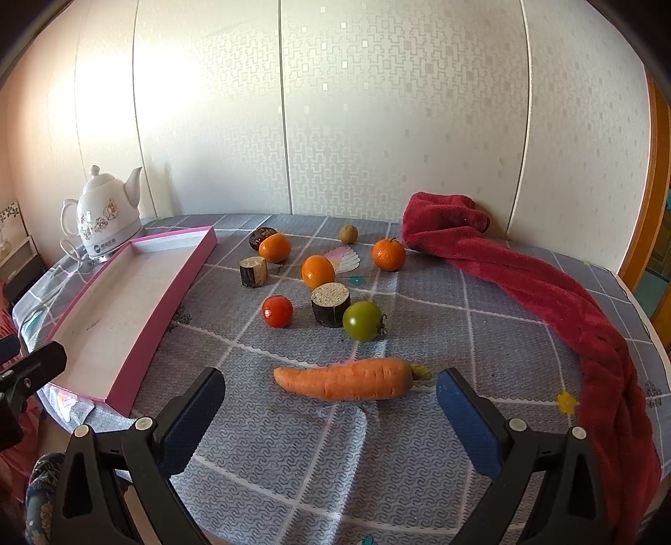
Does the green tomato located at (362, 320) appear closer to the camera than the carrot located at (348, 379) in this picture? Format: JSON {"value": false}
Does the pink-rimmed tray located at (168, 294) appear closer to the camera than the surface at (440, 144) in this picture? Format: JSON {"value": true}
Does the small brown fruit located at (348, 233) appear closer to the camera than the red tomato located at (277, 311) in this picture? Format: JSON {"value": false}
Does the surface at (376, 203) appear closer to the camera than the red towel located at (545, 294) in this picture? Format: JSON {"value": false}
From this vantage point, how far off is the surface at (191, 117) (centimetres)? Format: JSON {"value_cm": 36.1}
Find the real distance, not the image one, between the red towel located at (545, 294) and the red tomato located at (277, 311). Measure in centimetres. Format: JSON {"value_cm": 27.5}
